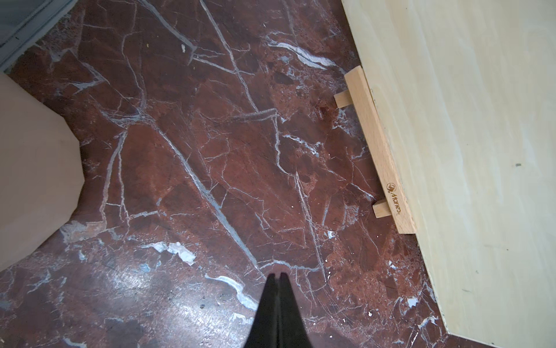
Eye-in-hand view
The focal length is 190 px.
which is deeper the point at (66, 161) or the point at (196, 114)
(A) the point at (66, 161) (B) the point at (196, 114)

B

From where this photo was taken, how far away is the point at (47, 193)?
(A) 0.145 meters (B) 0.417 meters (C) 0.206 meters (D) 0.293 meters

A

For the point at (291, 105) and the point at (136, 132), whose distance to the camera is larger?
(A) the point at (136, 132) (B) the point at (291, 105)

B

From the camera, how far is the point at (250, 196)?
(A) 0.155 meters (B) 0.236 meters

B

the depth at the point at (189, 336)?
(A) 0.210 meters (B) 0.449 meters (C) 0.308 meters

A

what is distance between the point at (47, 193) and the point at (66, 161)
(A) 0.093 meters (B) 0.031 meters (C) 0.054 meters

B

